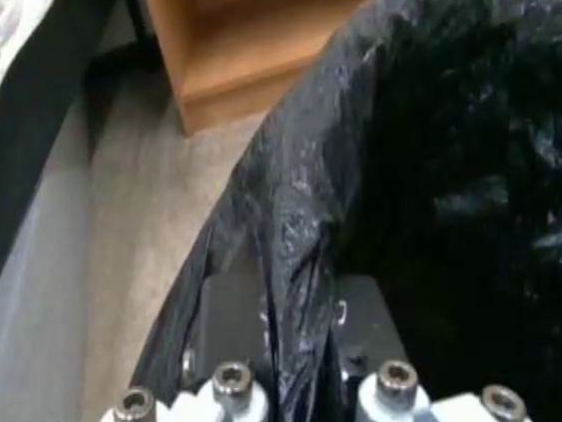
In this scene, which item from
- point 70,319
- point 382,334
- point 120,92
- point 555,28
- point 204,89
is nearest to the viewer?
point 382,334

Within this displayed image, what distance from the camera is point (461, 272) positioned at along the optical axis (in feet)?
0.68

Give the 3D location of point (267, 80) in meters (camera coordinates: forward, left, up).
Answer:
(0.929, 0.027, 0.179)

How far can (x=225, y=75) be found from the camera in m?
0.94

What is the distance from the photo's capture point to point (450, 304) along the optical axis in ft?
0.69

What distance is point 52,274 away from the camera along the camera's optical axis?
59.5 centimetres

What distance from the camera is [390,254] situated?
198mm

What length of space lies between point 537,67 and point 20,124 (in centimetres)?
55.2

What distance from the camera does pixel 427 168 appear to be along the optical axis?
187 mm

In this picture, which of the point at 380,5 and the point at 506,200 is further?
the point at 506,200

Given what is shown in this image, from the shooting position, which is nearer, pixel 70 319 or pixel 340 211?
pixel 340 211

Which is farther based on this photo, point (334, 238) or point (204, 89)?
point (204, 89)

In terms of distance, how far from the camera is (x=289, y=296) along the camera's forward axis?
0.11 metres

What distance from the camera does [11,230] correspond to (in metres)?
0.52

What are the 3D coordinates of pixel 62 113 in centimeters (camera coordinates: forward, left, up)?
(68.1, 31.0, 10.4)

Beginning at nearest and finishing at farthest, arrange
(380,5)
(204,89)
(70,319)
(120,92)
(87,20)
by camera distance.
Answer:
1. (380,5)
2. (70,319)
3. (87,20)
4. (204,89)
5. (120,92)

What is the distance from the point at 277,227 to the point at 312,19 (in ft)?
2.98

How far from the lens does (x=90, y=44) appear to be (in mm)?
817

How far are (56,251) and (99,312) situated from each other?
118 mm

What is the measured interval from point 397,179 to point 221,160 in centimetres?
71.7

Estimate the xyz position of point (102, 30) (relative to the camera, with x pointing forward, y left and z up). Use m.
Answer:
(0.885, 0.324, 0.244)

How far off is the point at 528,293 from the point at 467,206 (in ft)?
0.13

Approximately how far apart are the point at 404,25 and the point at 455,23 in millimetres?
23
